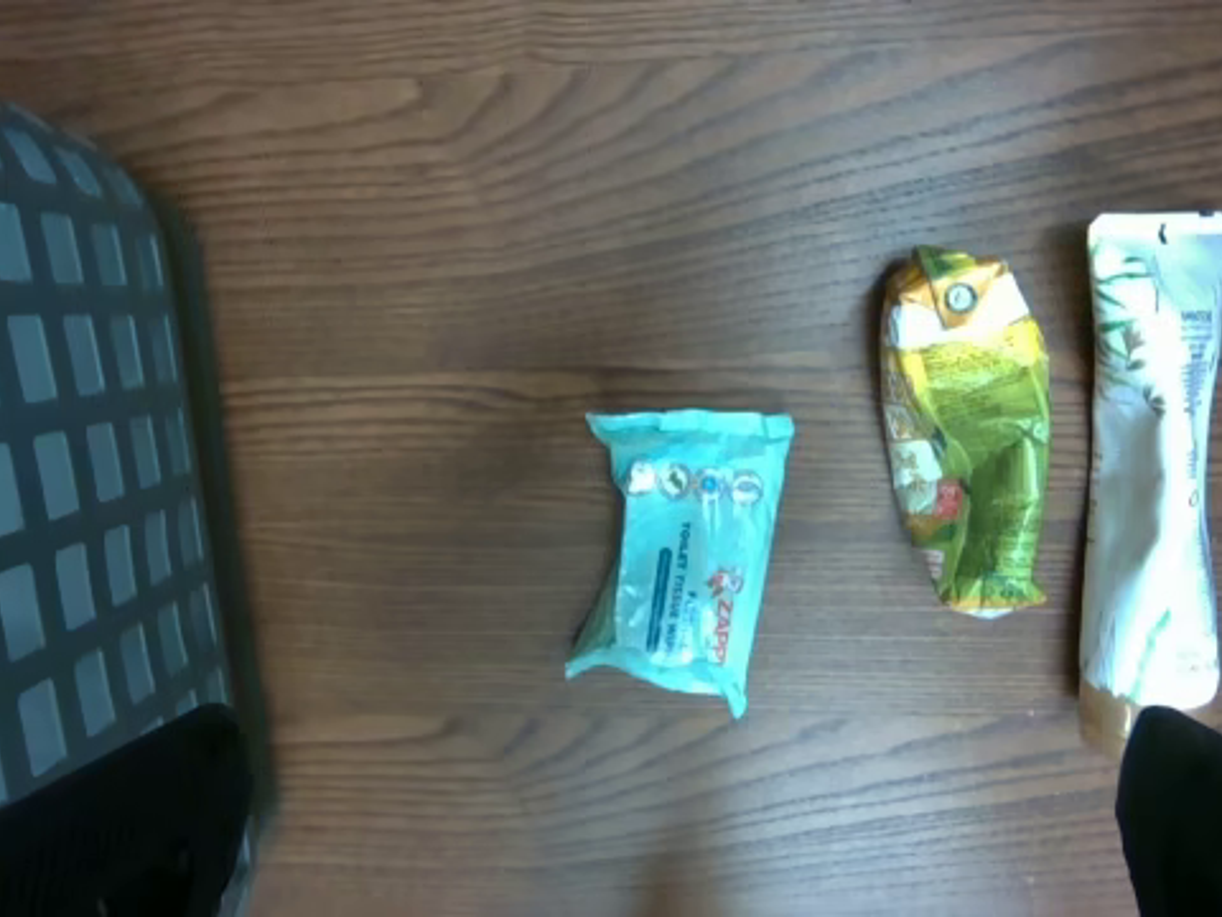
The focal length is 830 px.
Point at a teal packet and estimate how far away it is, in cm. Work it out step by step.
Pixel: (698, 459)
Edge pixels: (667, 690), (692, 411)
Apparent size = sqrt((692 - 667)**2 + (690 - 411)**2) = 280 px
Actual size ~ 12.6 cm
Distance from the camera = focal length * actual size / apparent size = 830 * 12.6 / 280 = 37.4 cm
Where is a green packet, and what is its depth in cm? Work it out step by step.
Pixel: (963, 347)
Edge pixels: (959, 254), (974, 615)
Apparent size = sqrt((974 - 959)**2 + (615 - 254)**2) = 361 px
Actual size ~ 13.1 cm
Distance from the camera = focal length * actual size / apparent size = 830 * 13.1 / 361 = 30.1 cm
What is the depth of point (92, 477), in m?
0.272
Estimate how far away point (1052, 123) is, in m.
0.325
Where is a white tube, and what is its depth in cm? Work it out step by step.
Pixel: (1151, 661)
Edge pixels: (1091, 481), (1205, 483)
Apparent size = sqrt((1205 - 1091)**2 + (483 - 481)**2) = 114 px
Actual size ~ 4.4 cm
Distance from the camera = focal length * actual size / apparent size = 830 * 4.4 / 114 = 32.0 cm
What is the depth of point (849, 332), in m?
0.347
